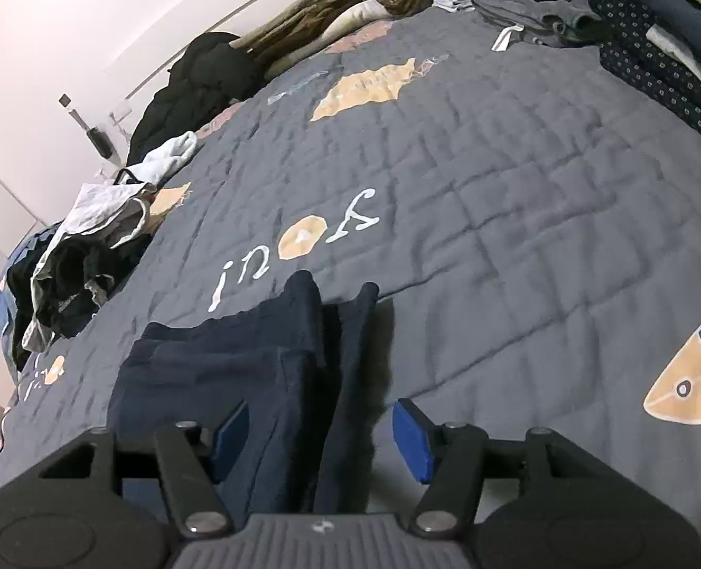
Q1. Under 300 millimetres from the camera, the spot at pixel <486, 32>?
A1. no

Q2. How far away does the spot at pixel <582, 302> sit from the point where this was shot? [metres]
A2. Its depth is about 0.192 metres.

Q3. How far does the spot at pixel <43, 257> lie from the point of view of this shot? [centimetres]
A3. Depth: 56.1 centimetres.

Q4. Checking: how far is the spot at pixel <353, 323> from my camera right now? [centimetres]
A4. 25.5 centimetres from the camera.

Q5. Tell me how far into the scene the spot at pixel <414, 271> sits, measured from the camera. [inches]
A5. About 10.9 inches.

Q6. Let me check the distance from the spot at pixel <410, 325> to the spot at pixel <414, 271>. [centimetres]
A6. approx 4.7 centimetres

